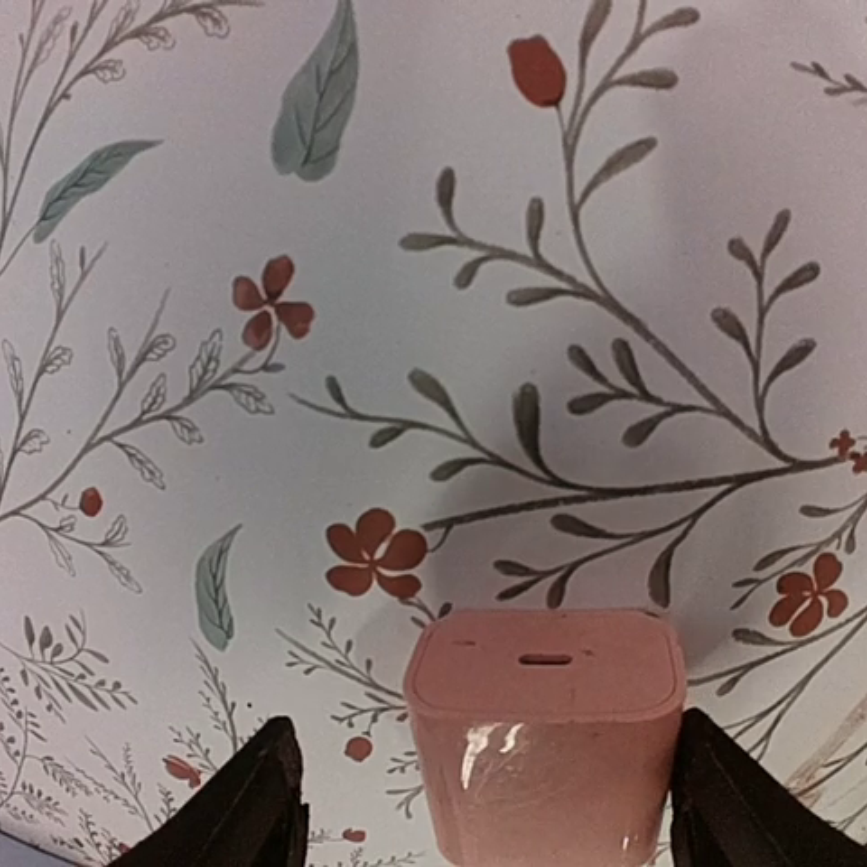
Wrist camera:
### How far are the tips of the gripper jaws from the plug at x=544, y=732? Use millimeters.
I'd put it at 20 mm.

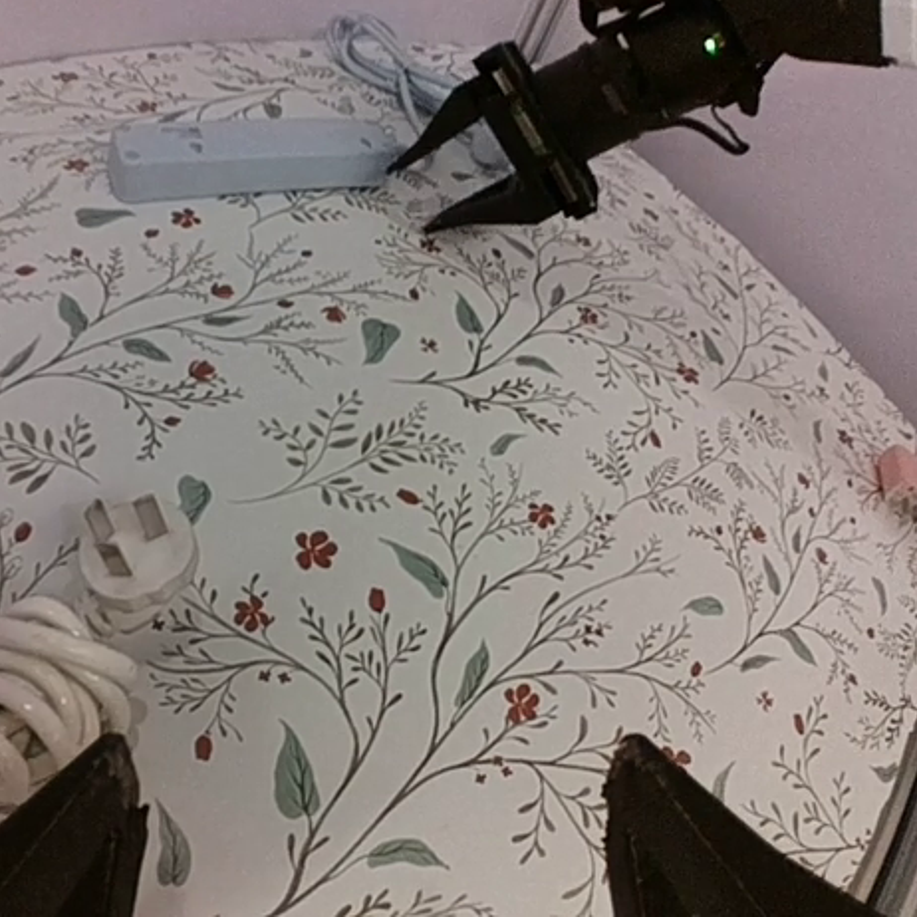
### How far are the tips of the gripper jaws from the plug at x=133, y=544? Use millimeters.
I'd put it at 111 mm.

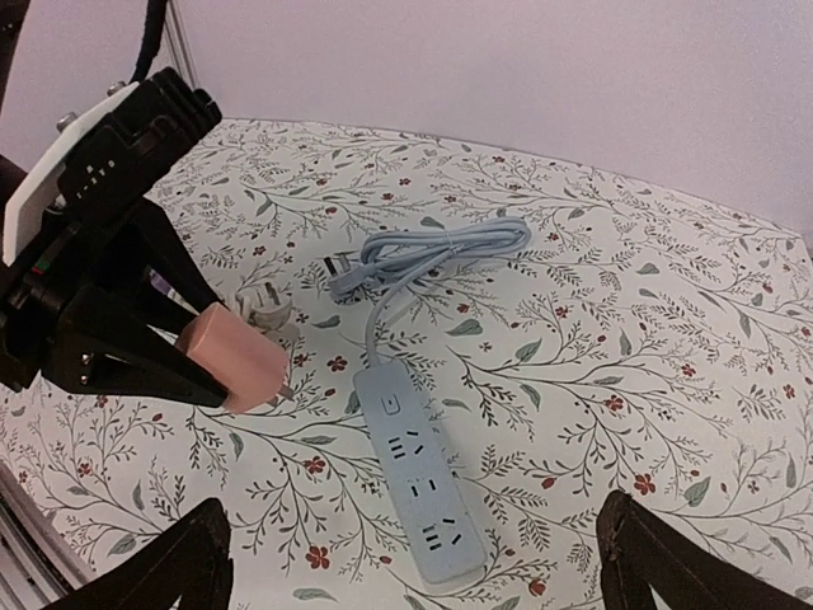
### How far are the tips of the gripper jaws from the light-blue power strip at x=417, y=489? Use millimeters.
I'd put it at 194 mm.

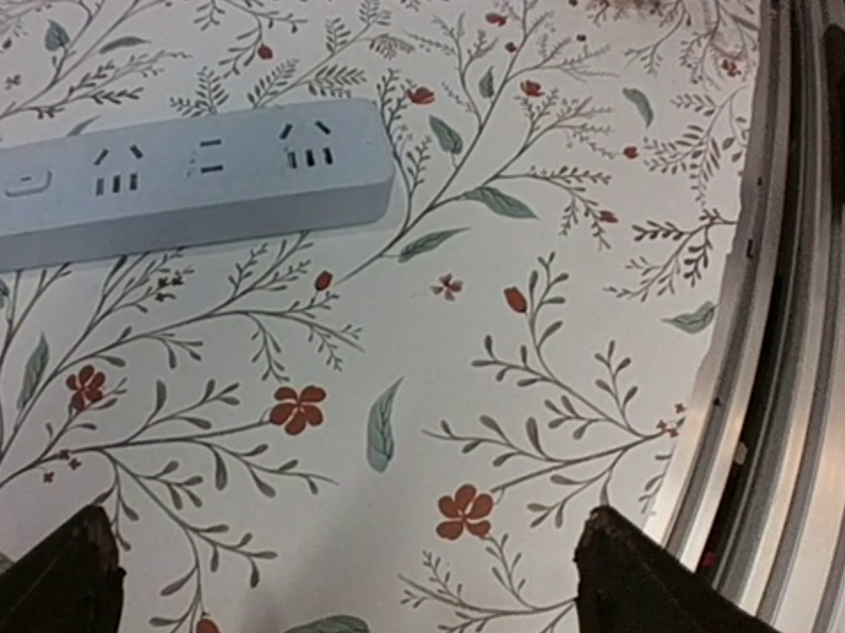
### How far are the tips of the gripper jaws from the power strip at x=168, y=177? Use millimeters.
I'd put it at 148 mm.

